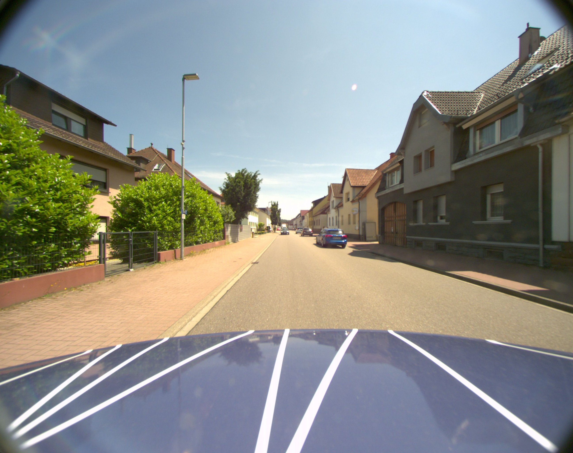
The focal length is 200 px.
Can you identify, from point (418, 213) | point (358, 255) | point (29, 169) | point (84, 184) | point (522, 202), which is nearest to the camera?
point (29, 169)

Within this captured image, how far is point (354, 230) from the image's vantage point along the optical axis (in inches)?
964

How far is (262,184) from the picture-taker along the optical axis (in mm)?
20619

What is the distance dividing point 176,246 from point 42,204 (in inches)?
215

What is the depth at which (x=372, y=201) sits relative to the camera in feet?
72.3

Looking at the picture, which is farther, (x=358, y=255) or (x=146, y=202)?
(x=358, y=255)

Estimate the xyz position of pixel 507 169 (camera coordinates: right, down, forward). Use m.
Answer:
(8.42, -2.26, 7.72)

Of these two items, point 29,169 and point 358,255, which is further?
point 358,255

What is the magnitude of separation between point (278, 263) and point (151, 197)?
19.4 ft

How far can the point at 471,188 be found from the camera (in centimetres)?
917

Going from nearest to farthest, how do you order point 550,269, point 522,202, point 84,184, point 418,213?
1. point 84,184
2. point 550,269
3. point 522,202
4. point 418,213

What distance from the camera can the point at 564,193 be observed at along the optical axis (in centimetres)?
615

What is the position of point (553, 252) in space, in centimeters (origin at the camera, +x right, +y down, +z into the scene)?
(843, 76, 637)

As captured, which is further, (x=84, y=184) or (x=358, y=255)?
(x=358, y=255)

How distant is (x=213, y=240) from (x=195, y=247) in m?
2.76

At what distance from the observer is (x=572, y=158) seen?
6026 millimetres

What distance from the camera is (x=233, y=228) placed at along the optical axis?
18.4 meters

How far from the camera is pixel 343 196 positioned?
1129 inches

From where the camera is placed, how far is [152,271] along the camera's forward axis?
716 cm

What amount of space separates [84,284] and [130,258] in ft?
10.4

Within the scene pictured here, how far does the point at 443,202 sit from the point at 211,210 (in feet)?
46.3

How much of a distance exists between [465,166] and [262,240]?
59.3ft

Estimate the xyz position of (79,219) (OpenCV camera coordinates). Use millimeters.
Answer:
(-5390, -230, 5217)
